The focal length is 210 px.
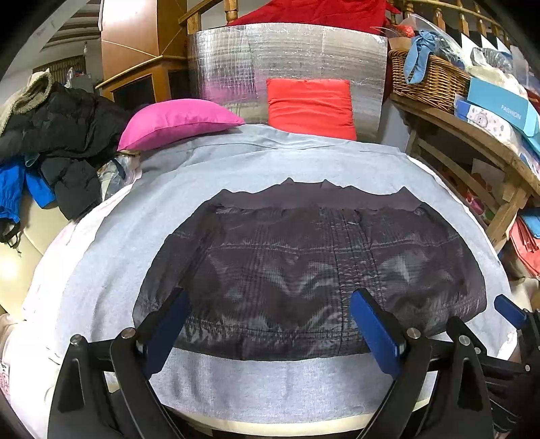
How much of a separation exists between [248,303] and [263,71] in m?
0.98

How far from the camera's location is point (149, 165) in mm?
564

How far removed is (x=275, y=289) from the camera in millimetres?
221

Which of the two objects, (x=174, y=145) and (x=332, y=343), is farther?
(x=174, y=145)

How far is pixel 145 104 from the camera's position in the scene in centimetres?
67.3

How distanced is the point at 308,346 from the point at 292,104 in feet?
2.85

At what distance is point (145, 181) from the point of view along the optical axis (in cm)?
53.3

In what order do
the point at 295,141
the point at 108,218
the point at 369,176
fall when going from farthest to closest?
1. the point at 295,141
2. the point at 369,176
3. the point at 108,218

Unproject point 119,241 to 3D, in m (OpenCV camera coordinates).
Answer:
(-0.302, 0.018, 0.343)

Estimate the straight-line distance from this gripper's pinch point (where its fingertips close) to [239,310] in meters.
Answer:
0.09

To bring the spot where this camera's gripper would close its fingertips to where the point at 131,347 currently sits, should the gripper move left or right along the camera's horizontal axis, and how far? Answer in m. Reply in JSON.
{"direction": "left", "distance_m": 0.055}

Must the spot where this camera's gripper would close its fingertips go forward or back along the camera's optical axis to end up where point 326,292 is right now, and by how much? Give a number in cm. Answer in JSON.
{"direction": "forward", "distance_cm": 7.7}

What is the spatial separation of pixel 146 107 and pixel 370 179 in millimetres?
683

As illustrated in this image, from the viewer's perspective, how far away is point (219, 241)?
297 mm

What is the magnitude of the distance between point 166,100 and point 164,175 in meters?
0.46

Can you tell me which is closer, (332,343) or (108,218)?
(332,343)

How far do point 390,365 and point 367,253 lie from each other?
204mm

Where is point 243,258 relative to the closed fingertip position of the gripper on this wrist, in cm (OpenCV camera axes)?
(-3.3, -0.1, 13.7)

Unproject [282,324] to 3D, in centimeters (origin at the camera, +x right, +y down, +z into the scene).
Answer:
(1.3, 8.9, 18.8)

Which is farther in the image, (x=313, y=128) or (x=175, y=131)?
(x=313, y=128)

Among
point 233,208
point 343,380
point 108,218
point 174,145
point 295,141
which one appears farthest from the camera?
point 295,141

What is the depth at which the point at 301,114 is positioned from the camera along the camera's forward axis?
0.74m

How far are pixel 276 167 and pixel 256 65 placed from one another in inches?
24.82

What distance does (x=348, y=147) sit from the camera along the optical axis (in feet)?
2.16

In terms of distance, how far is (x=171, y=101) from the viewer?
508 mm

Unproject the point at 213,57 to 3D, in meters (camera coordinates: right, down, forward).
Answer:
(-0.260, -0.815, 0.692)

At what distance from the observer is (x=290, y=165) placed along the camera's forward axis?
539 millimetres
